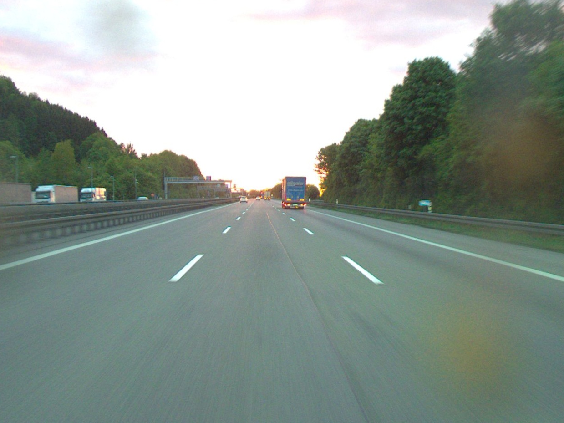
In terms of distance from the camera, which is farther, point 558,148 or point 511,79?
point 511,79

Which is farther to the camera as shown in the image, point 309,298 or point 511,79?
point 511,79

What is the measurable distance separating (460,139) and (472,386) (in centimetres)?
4641

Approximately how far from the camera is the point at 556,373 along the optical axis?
6.72 meters

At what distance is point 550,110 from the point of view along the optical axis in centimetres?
3186

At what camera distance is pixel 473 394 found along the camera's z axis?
6.00 meters

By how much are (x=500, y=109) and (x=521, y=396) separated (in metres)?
37.2

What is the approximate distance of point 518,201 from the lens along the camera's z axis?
38.4 m

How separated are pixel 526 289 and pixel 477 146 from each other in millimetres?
36854

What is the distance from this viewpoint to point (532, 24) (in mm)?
39986

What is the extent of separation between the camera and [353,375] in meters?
6.47

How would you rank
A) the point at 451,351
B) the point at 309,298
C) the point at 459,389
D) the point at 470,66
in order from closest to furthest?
the point at 459,389
the point at 451,351
the point at 309,298
the point at 470,66

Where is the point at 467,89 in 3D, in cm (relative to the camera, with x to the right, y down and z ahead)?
(1058, -665, 4185)

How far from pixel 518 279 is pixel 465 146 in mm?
38051

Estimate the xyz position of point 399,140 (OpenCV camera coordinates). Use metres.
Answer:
(10.92, -6.20, 67.86)

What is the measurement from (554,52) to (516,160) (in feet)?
19.3

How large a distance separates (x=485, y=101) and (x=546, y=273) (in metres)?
28.1

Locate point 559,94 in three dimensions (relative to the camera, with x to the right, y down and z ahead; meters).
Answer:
(12.56, -5.05, 33.21)

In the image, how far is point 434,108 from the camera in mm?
60322

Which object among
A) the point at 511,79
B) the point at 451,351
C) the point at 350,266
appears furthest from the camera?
the point at 511,79

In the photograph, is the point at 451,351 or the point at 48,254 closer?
the point at 451,351

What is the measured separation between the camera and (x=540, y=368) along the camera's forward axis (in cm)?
686

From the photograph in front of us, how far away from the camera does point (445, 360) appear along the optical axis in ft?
23.6
